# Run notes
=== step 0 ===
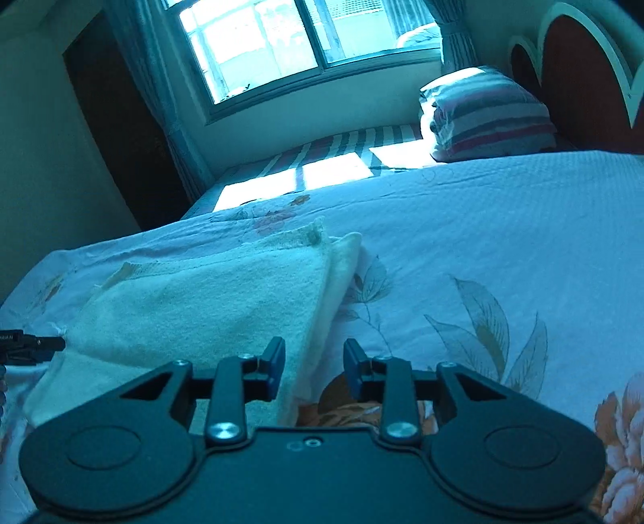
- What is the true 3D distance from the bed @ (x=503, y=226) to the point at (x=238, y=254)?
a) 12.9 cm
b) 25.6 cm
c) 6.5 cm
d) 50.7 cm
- b)
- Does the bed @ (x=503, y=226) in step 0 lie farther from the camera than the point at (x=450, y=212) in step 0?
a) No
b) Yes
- a)
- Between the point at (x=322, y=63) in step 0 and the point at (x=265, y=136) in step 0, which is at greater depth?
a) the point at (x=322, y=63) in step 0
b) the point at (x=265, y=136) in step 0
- b)
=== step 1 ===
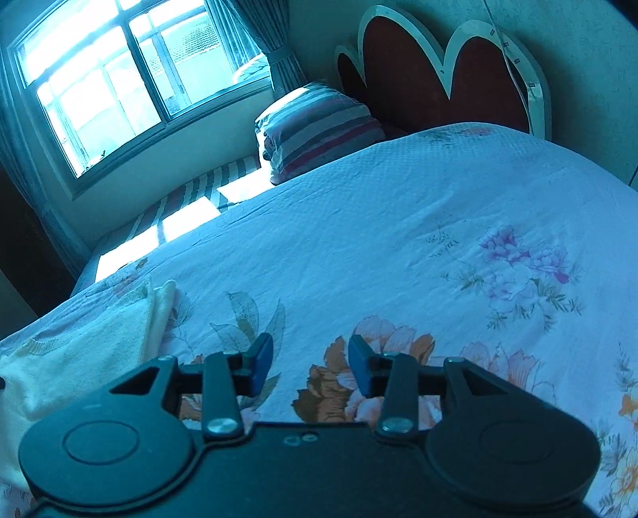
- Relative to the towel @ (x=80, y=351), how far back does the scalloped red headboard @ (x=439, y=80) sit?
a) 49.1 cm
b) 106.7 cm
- a)
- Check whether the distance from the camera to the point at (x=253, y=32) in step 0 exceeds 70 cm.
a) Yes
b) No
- a)
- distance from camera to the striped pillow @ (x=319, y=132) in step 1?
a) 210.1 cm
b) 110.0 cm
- b)
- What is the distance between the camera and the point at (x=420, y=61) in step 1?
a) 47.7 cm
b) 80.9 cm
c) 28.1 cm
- b)
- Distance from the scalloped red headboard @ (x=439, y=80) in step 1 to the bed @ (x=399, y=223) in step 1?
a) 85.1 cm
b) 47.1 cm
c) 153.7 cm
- a)
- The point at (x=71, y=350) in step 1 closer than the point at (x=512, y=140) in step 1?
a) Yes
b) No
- a)
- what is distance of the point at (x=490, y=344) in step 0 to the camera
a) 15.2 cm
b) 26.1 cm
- a)
